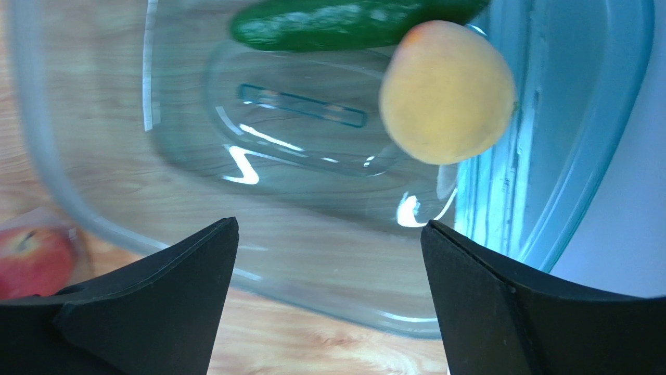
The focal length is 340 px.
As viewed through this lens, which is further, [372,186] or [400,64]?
[372,186]

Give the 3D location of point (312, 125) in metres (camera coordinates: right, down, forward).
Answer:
(-0.013, -0.050, 0.279)

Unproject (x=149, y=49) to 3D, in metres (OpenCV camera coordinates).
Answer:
(-0.155, -0.118, 0.289)

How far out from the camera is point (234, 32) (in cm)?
24.1

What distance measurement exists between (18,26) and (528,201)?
47.3cm

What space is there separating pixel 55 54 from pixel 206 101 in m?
0.155

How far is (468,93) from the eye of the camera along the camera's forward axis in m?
0.179

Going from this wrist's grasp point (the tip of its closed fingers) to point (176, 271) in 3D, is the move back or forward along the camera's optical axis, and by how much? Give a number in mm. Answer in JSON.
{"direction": "back", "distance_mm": 57}

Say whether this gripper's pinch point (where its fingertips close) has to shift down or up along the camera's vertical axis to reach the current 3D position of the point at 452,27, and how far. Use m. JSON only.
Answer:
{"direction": "up", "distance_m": 0.104}

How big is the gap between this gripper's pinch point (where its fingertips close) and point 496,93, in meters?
0.116

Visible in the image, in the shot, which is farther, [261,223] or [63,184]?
[63,184]

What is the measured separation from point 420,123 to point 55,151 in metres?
0.364

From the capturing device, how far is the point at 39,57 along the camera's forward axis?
0.313 m

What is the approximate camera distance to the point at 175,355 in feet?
0.302

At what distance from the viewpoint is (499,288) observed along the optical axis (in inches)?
3.15

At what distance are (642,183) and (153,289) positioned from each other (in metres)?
0.318

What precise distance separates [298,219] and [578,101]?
23.4 cm

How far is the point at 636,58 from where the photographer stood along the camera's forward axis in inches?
8.75

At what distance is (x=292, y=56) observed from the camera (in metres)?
0.266

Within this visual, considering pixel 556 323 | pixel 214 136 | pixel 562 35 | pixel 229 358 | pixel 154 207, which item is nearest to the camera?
pixel 556 323

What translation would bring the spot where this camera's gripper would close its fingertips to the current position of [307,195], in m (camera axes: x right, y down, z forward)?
(-0.018, -0.009, 0.148)

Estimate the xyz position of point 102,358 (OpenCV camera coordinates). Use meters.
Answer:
(-0.044, 0.034, 0.065)

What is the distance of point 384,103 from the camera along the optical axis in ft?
0.646

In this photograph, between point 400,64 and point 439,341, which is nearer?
point 400,64

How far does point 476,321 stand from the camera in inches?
3.68

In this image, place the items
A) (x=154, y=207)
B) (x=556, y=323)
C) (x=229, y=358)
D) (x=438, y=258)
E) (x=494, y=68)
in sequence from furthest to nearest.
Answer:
1. (x=229, y=358)
2. (x=154, y=207)
3. (x=494, y=68)
4. (x=438, y=258)
5. (x=556, y=323)

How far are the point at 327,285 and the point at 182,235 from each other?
6.02 inches
